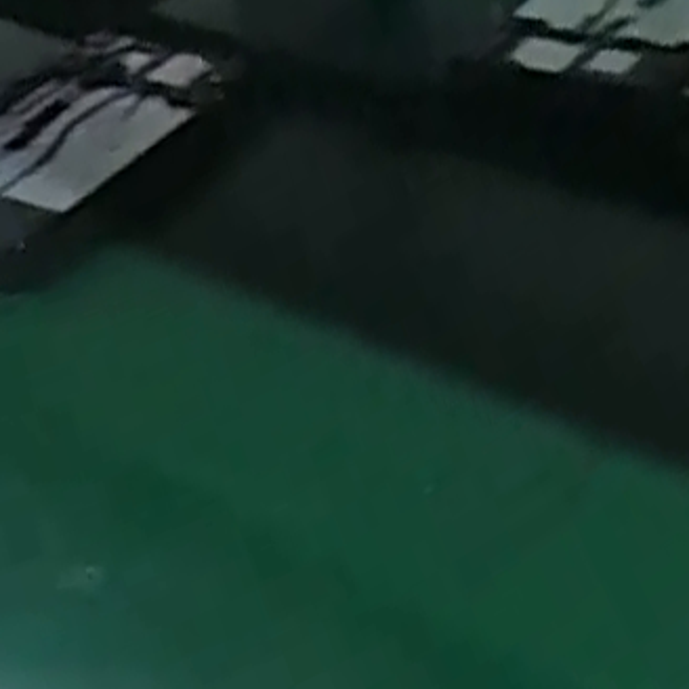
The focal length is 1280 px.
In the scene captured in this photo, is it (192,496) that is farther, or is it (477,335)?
(192,496)

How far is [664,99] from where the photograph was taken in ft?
2.573

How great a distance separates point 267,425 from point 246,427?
1.7 cm

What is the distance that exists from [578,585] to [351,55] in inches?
22.87

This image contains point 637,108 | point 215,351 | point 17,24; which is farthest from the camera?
point 17,24

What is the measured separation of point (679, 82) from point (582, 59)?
70 mm

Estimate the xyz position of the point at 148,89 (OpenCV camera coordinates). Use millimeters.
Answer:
(-135, -176, 898)

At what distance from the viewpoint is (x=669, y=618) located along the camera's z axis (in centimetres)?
79.0

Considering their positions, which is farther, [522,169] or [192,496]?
[192,496]

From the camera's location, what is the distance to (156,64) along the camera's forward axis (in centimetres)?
92.4

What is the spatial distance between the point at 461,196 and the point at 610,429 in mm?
182

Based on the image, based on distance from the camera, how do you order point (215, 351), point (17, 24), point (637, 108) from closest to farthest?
point (637, 108) < point (215, 351) < point (17, 24)

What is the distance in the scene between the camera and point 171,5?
128.6 cm

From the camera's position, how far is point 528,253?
812mm

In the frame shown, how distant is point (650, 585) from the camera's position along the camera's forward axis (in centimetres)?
79.1

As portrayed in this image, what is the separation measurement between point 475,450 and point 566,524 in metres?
0.074

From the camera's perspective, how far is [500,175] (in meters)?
0.834

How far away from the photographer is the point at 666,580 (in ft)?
2.577

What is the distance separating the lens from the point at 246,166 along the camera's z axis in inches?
32.76

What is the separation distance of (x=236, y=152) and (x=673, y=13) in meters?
0.310

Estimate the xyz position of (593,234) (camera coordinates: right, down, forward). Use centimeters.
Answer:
(15.4, -6.8, 79.6)

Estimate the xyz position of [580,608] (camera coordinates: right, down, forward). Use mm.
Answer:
(154, 171, 824)

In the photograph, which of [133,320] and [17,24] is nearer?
[133,320]
